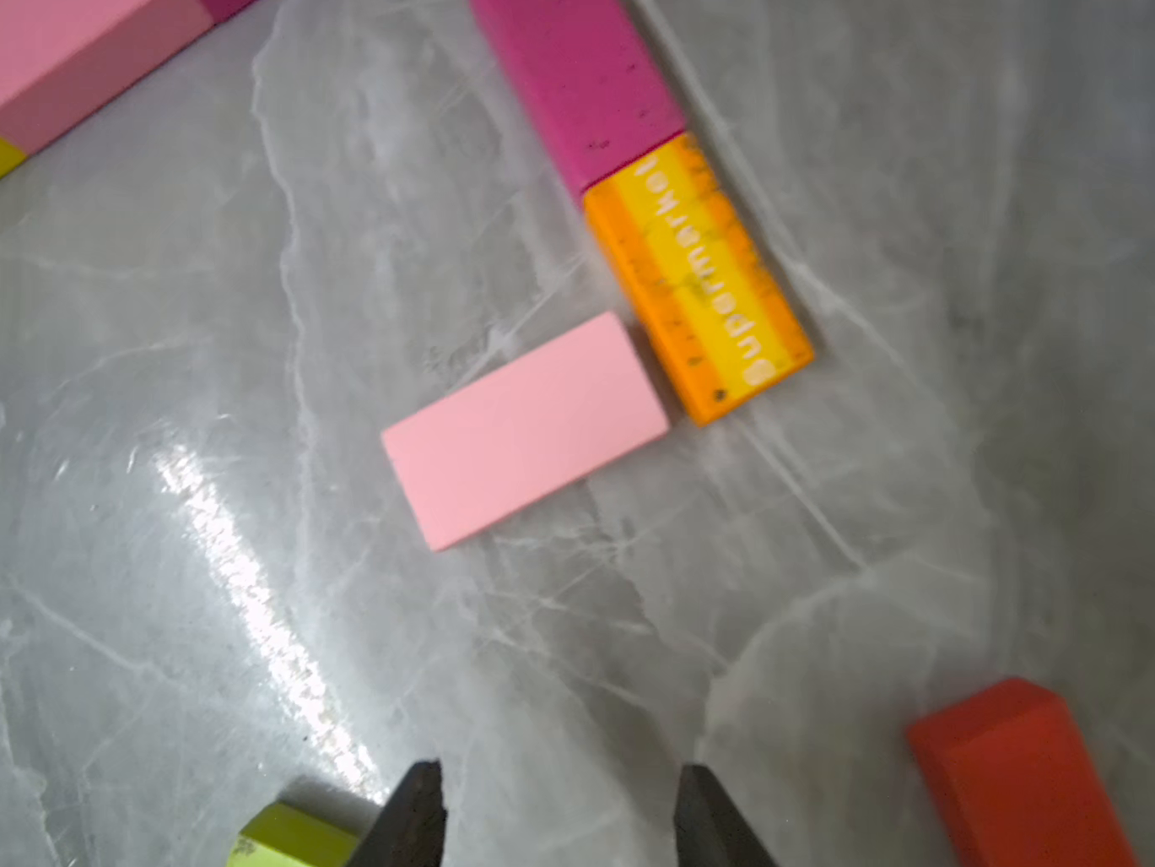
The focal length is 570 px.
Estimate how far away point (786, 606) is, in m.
0.139
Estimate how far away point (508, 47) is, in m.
0.134
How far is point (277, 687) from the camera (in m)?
0.142
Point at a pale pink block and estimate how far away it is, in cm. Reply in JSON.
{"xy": [545, 419], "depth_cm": 12.9}
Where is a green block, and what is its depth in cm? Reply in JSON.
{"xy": [287, 859], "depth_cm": 12.5}
